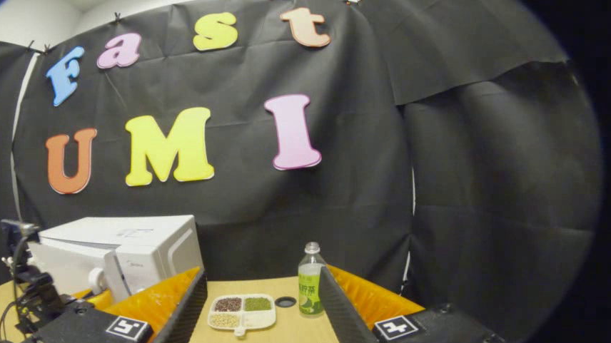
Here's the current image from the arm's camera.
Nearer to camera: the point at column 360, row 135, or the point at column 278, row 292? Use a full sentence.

Looking at the point at column 360, row 135 and the point at column 278, row 292, the camera sits closer to the point at column 278, row 292.

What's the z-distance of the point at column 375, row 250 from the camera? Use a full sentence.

The point at column 375, row 250 sits 77.5 cm from the camera.

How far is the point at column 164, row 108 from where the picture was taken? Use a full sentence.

The distance between the camera and the point at column 164, row 108 comes out to 69.6 cm.

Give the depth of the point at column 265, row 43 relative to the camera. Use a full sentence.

The depth of the point at column 265, row 43 is 77.0 cm.

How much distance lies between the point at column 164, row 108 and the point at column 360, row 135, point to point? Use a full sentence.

distance from the point at column 164, row 108 to the point at column 360, row 135 is roughly 71.7 cm

